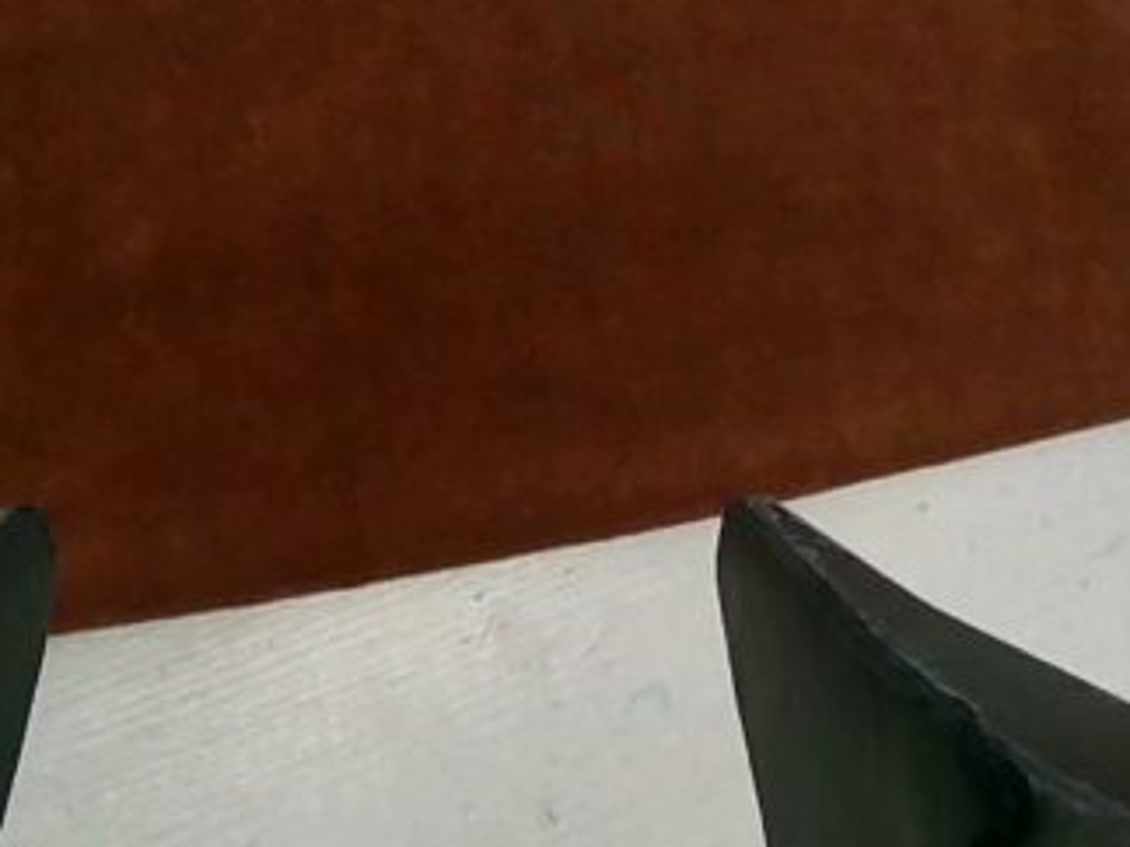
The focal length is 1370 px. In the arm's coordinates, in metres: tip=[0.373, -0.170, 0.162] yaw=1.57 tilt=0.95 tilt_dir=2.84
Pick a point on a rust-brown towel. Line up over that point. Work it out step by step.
Rust-brown towel: pixel (313, 250)
Spot straight below the gripper: (147, 441)
Error right in the picture ≈ 0.035 m
Error up in the picture ≈ 0.041 m
Picture right, in the arm's axes = (cos(yaw), sin(yaw)) = (cos(1.57), sin(1.57)) = (0.001, 1.000)
Picture up, in the arm's axes = (-sin(yaw), cos(yaw)) = (-1.000, 0.001)
Move = error right × picture right + error up × picture up = 0.035 × (0.001, 1.000) + 0.041 × (-1.000, 0.001) = (-0.041, 0.035) m
New position = tip + move = (0.373, -0.170) + (-0.041, 0.035) = (0.332, -0.135) m
Length of the move = √((-0.041)² + 0.035²) = 0.054 m
Lined up already (within 0.02 m)? 0.054 ≥ 0.02, so no
